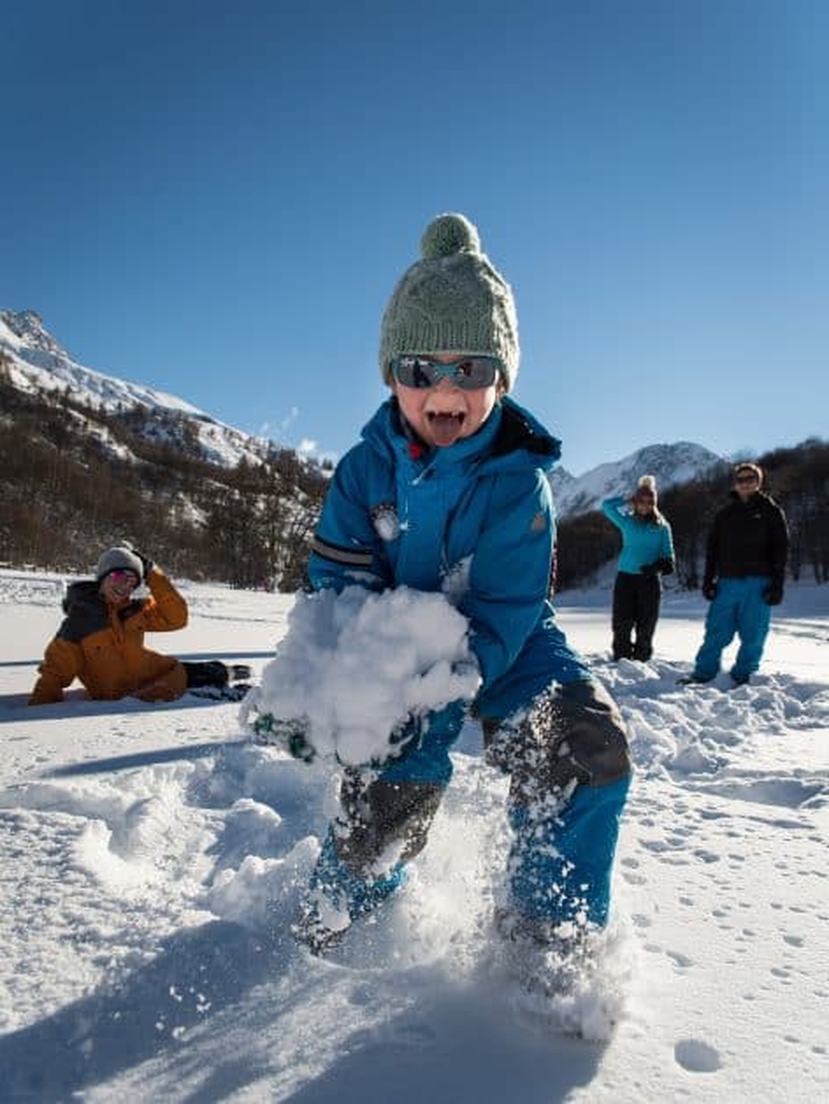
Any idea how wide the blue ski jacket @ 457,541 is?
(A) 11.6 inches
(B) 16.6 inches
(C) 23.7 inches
B
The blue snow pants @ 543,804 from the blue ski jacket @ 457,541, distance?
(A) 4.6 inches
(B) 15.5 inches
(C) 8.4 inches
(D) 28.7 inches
B
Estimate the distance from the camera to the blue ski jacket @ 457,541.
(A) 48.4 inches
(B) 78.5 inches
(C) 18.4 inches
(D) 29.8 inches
A
